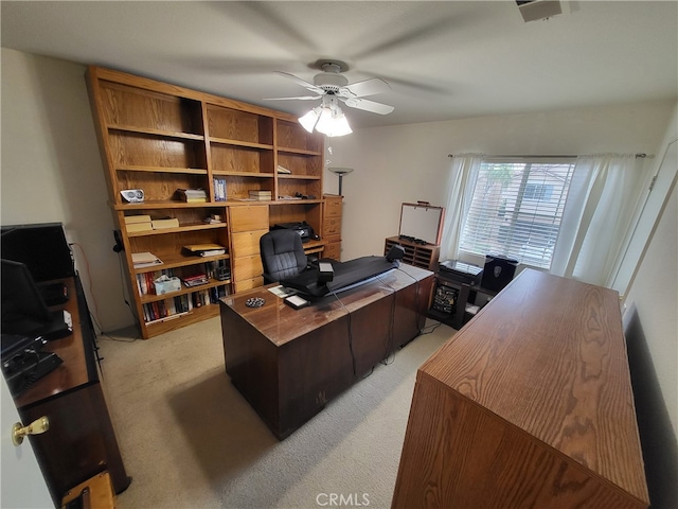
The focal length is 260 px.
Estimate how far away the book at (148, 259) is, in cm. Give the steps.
Edge pixels: (133, 264), (162, 261)
True span ≈ 27.0 cm
Span in the image = √((162 − 133)² + (264 − 261)²) = 29 px
Depth = focal length × true span ÷ span in the image = 260 × 27.0 ÷ 29 = 242.1 cm
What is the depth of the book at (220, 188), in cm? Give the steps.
Edge pixels: (219, 177), (220, 201)
True span ≈ 25.3 cm
Span in the image = √((220 − 219)² + (201 − 177)²) = 24 px
Depth = focal length × true span ÷ span in the image = 260 × 25.3 ÷ 24 = 274.1 cm
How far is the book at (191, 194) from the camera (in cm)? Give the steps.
Edge pixels: (176, 195), (207, 195)
True span ≈ 30.0 cm
Span in the image = 207 − 176 = 31 px
Depth = focal length × true span ÷ span in the image = 260 × 30.0 ÷ 31 = 251.6 cm
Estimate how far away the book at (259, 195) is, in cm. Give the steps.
Edge pixels: (248, 195), (272, 195)
True span ≈ 28.7 cm
Span in the image = 272 − 248 = 24 px
Depth = focal length × true span ÷ span in the image = 260 × 28.7 ÷ 24 = 310.9 cm
